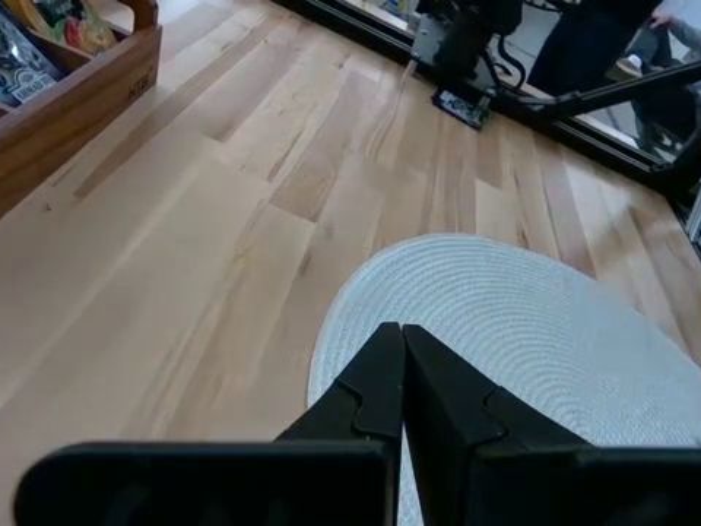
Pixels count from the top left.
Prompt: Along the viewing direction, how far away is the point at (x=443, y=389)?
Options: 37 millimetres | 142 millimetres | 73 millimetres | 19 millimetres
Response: 73 millimetres

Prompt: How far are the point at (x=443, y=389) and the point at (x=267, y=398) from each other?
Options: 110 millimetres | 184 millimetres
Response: 184 millimetres

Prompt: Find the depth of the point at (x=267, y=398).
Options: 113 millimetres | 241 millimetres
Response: 241 millimetres

